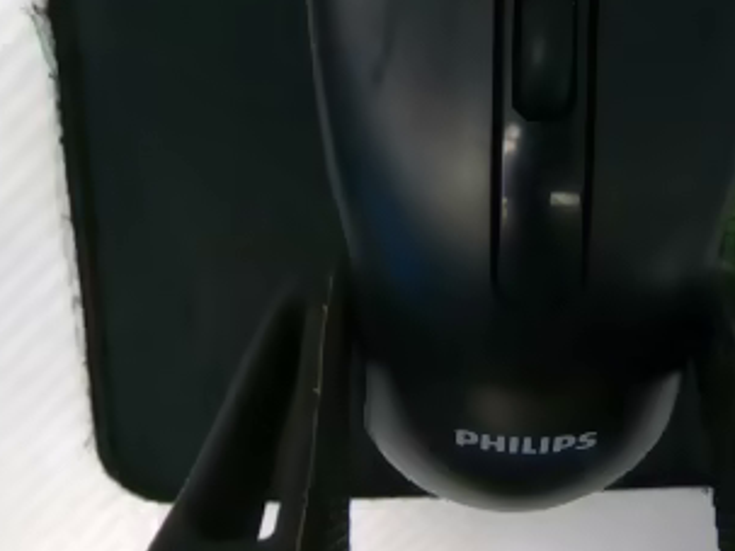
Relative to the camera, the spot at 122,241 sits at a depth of 18 centimeters.
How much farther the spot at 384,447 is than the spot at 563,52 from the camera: 4 centimeters.
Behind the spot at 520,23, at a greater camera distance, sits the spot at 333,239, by 9 centimeters.
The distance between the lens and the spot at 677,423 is 19 centimeters.
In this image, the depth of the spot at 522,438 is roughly 11 centimeters.
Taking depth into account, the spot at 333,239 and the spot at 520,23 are 10 centimeters apart.
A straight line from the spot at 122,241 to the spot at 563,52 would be 12 centimeters long.
